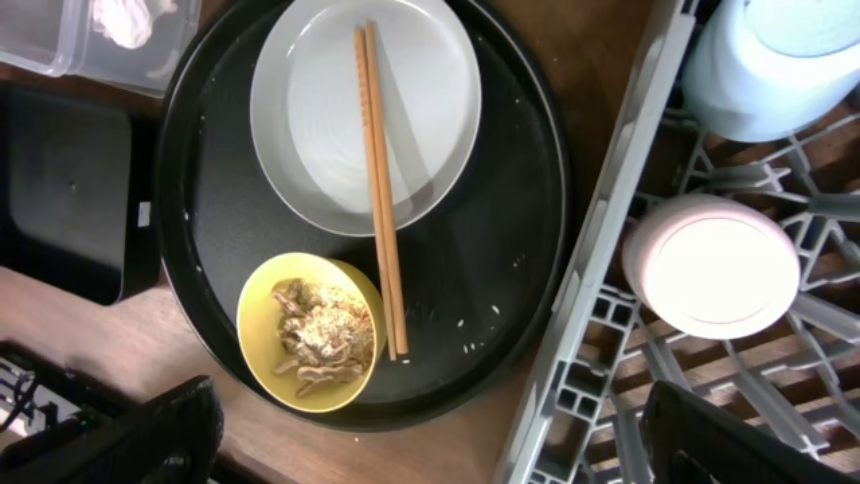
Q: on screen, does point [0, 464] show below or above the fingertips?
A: below
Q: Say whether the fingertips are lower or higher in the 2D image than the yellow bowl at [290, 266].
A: lower
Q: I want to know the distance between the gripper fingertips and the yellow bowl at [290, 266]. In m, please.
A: 0.262
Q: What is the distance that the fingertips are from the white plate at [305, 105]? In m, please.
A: 0.308
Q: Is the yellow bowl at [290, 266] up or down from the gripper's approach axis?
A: down
